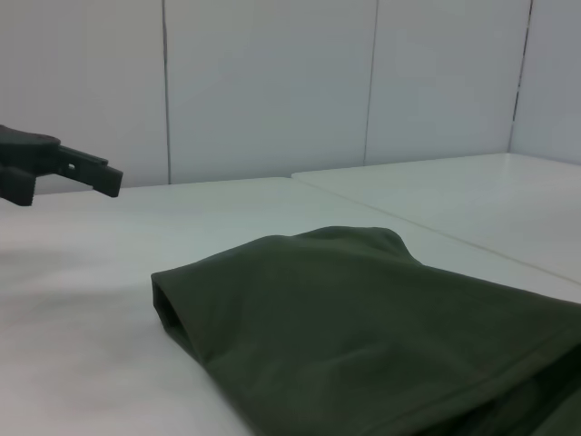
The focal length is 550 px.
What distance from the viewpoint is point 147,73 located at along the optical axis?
0.816m

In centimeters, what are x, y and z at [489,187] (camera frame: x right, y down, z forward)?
(32.4, -5.3, 92.4)

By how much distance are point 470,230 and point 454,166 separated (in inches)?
17.94

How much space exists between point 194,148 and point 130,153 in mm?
102

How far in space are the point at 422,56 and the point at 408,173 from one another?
239 millimetres

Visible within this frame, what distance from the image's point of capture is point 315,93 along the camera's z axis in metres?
0.970

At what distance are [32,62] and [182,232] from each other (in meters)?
0.333

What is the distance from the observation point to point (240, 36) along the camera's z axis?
2.859 feet

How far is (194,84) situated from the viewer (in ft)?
2.808

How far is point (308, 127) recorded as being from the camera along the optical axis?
98.3cm

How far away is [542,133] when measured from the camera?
3.892 feet

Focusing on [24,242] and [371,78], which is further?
[371,78]

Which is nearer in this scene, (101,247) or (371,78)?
(101,247)

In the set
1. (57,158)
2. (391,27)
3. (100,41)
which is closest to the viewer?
(57,158)

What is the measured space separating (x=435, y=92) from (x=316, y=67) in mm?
289

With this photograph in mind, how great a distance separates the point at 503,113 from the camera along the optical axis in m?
1.226

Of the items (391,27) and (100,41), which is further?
(391,27)

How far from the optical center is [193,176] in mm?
898

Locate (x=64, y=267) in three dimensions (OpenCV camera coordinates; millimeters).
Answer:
(-213, 44, 509)

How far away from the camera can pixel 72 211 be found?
2.257ft

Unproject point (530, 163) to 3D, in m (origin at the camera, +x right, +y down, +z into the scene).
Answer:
(0.486, -0.114, 1.147)

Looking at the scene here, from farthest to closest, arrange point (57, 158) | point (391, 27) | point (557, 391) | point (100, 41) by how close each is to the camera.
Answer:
point (391, 27)
point (100, 41)
point (57, 158)
point (557, 391)

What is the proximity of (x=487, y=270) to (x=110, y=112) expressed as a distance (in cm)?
56.6
